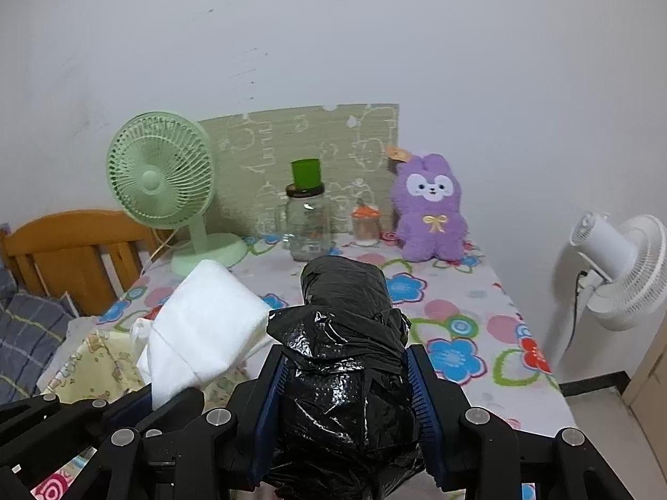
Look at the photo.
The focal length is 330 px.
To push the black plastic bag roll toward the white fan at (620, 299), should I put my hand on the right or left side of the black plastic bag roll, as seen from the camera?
left
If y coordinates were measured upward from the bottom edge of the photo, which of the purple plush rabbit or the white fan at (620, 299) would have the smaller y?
the white fan
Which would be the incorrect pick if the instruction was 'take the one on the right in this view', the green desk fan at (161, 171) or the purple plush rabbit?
the green desk fan
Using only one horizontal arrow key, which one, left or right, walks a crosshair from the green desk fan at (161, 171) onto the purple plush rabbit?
right
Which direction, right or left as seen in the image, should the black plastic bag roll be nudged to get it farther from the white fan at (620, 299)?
left
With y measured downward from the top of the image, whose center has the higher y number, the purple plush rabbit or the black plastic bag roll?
the black plastic bag roll
